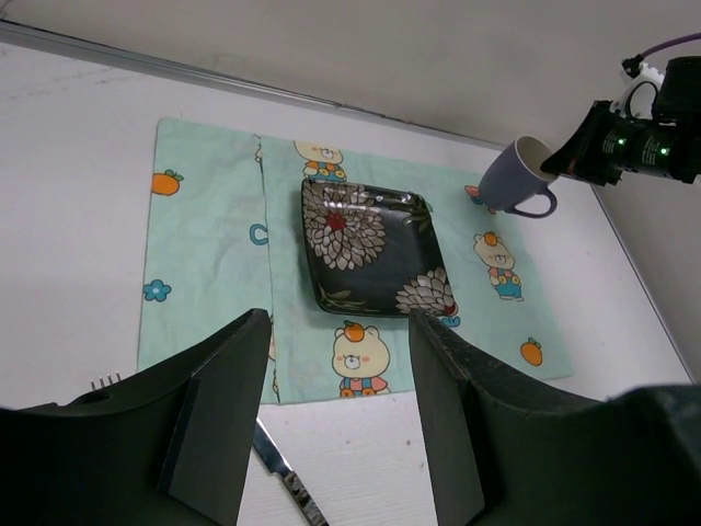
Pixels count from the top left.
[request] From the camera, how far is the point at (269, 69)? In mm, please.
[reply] approximately 634 millimetres
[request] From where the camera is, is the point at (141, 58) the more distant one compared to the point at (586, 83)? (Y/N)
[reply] N
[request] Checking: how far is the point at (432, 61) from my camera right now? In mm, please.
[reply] approximately 670 millimetres
